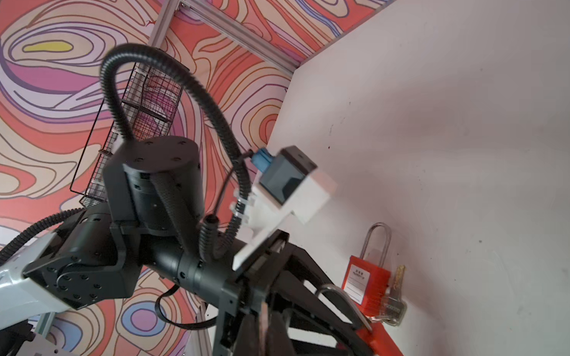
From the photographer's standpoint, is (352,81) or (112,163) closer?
(112,163)

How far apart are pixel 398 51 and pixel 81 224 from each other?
43.6cm

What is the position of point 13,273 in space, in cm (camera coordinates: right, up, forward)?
(-23.5, -7.8, 19.8)

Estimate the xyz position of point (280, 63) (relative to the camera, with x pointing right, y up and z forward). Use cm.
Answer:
(-1.9, 32.4, 78.7)

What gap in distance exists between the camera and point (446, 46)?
316mm

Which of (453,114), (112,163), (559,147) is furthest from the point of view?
(453,114)

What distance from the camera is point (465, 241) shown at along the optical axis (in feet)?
0.73

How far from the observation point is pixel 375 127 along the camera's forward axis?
1.209 ft

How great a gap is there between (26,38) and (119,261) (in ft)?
2.28

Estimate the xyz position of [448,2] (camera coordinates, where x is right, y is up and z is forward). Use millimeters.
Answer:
(196, 201, 340)

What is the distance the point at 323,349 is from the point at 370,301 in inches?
3.46

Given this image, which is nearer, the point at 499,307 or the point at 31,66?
the point at 499,307

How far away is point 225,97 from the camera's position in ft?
2.46

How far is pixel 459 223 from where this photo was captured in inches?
9.13

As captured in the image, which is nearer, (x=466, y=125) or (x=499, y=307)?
(x=499, y=307)

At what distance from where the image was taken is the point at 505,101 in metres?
0.24

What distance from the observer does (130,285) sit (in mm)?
212

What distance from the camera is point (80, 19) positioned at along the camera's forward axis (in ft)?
1.94

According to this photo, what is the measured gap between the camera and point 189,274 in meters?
0.20

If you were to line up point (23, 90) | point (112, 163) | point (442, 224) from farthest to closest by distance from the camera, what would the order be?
point (23, 90) > point (442, 224) > point (112, 163)

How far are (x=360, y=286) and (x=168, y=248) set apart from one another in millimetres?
189

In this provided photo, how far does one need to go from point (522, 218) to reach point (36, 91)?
0.87 meters
